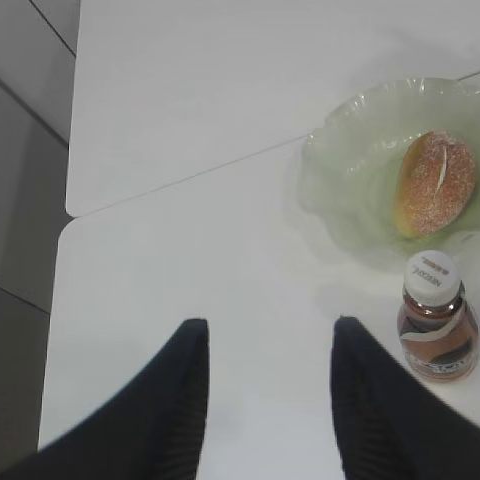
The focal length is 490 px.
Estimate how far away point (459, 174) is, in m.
0.451
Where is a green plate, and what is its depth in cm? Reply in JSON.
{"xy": [353, 155], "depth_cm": 54.8}
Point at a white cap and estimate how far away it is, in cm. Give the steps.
Location: (431, 279)
Opposite edges: (432, 250), (432, 306)
Apparent size = 306 - 250 = 56 px
Real size ≈ 3.4 cm
Distance = focal length · real size / apparent size = 490 · 3.4 / 56 = 29.8 cm
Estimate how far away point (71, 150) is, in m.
0.755
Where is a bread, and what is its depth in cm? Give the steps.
Location: (437, 175)
Opposite edges: (427, 234), (446, 132)
Apparent size = √((446 - 427)² + (234 - 132)²) = 104 px
Real size ≈ 10.2 cm
Distance = focal length · real size / apparent size = 490 · 10.2 / 104 = 48.1 cm
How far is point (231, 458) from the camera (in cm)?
44.2
